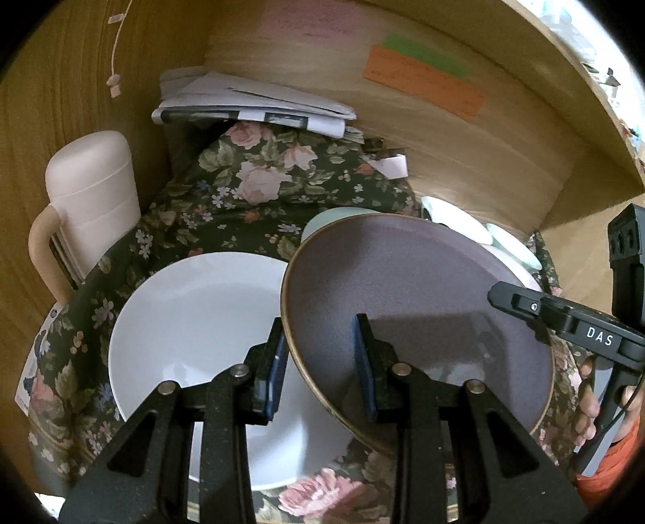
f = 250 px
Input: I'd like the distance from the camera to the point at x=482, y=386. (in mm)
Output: 61 mm
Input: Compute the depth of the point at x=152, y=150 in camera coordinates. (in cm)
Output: 23.6 cm
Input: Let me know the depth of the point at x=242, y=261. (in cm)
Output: 22.3 cm
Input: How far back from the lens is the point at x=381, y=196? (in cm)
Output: 32.4 cm
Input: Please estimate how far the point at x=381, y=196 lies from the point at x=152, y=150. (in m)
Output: 0.314 m
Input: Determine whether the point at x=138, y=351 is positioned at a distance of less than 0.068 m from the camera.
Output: no
